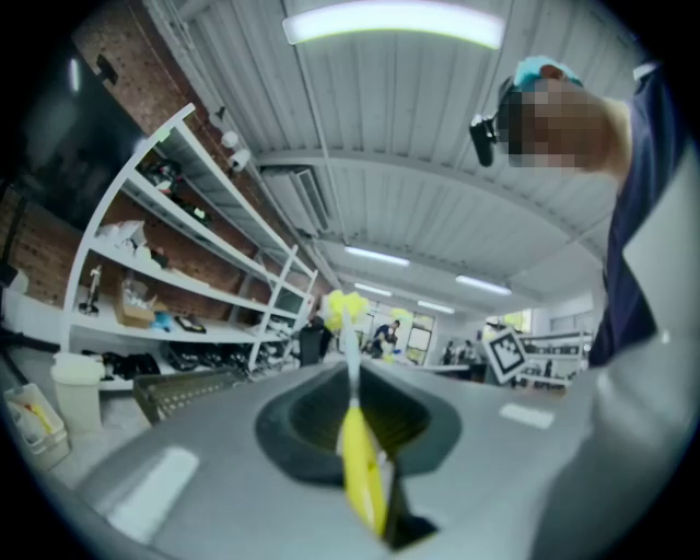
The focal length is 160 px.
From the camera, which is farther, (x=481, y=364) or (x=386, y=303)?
(x=386, y=303)

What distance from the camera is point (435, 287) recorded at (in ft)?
14.40

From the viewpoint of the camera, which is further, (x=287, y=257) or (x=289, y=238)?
(x=289, y=238)

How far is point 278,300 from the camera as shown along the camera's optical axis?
3.07 m

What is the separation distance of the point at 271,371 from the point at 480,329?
7296mm

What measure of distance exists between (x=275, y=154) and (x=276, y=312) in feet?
7.01

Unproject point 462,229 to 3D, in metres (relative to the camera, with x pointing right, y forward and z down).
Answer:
(1.608, 2.082, -0.744)

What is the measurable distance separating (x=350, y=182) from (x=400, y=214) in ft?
2.85

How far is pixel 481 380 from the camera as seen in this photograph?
6.45 inches

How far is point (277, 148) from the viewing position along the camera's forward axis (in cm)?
167.3

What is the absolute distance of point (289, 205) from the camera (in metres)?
2.31

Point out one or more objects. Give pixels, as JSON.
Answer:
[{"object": "brush", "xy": [348, 329]}]

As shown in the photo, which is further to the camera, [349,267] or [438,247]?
[349,267]

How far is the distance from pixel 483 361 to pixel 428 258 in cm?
323.3

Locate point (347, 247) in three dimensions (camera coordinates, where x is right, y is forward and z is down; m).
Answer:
(-0.086, 2.986, -0.596)

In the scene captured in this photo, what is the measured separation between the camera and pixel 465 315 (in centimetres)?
575.3

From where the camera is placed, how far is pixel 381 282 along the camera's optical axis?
4961 mm

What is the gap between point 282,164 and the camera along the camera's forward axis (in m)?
1.80
